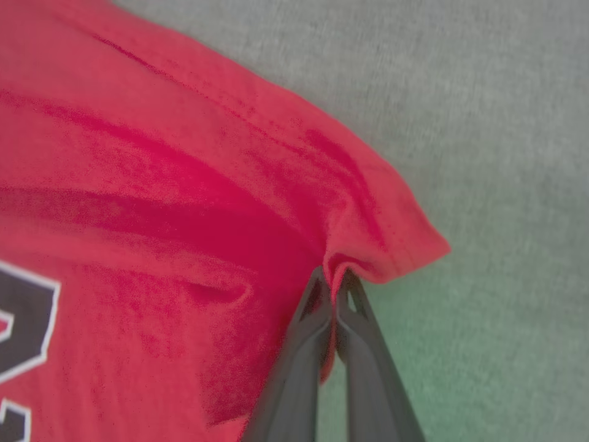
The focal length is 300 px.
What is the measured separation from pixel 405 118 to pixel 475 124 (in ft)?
0.105

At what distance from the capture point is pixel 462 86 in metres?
0.132

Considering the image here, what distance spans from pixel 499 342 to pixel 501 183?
0.240ft

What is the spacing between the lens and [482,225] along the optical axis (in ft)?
0.427

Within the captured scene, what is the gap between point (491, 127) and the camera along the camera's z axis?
0.426 ft

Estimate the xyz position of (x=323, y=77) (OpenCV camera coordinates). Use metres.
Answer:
(0.014, -0.068, 0.142)

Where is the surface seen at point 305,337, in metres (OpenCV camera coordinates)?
(0.003, 0.027, 0.071)

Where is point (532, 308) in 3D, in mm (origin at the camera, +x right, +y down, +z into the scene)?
(109, 40, 127)

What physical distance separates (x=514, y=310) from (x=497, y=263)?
0.076 feet

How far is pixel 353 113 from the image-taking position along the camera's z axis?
0.139 meters

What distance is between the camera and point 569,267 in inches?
4.90

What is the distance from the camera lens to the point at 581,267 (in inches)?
4.86

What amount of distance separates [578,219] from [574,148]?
0.033 metres

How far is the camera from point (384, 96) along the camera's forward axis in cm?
13.7

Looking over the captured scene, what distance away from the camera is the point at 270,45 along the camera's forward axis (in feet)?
0.479

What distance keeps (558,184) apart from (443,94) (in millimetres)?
67

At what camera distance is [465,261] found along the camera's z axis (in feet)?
0.430

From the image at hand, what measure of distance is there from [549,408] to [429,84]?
16.1 centimetres
